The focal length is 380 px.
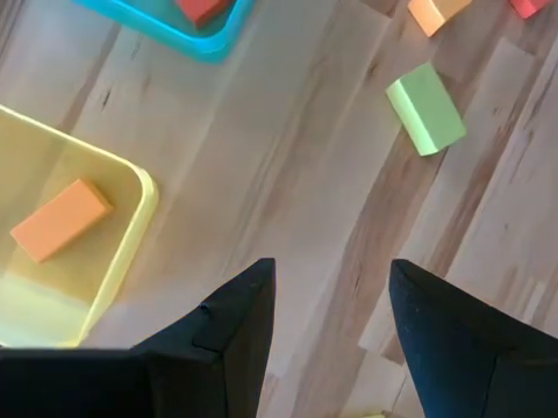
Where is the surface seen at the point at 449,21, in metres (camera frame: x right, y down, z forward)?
(0.137, -0.151, 0.294)

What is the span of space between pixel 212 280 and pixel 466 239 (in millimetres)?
208

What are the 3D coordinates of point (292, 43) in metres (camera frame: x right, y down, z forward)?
(0.011, -0.127, 0.290)

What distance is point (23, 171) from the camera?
284 mm

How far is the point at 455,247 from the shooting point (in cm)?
30.0

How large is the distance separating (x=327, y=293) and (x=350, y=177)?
0.094m

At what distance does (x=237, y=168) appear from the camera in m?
0.291

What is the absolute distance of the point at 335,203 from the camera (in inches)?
11.60

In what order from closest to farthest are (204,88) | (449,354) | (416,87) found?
(449,354) → (416,87) → (204,88)

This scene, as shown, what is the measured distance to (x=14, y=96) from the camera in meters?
0.283

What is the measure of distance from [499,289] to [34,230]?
0.359 m

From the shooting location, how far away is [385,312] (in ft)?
0.981

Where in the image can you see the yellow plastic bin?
(115, 279)

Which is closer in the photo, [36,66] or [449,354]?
[449,354]

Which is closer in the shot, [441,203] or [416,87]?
[416,87]

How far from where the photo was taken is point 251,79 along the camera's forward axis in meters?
0.289

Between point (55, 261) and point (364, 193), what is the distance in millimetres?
238

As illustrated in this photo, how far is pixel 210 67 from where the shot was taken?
0.944ft
